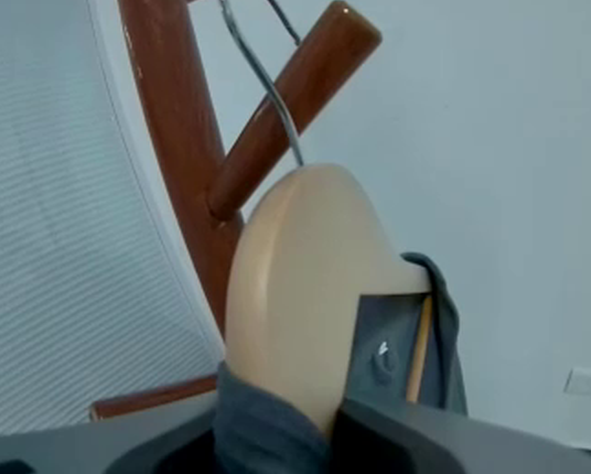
Q1. If you measured straight from pixel (370, 127) to pixel (280, 388) with a ruler, what would you get?
A1. The segment joining pixel (370, 127) and pixel (280, 388) has a length of 61 cm.

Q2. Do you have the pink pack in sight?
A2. No

Q3. Which is closer: pixel (211, 30), pixel (200, 341)?
A3. Between pixel (211, 30) and pixel (200, 341), the one closer to the camera is pixel (211, 30).

Q4. Find a slanted peg and give the pixel. If something is missing from the image, reply 'none'.
A4. (299, 96)

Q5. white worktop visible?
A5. No

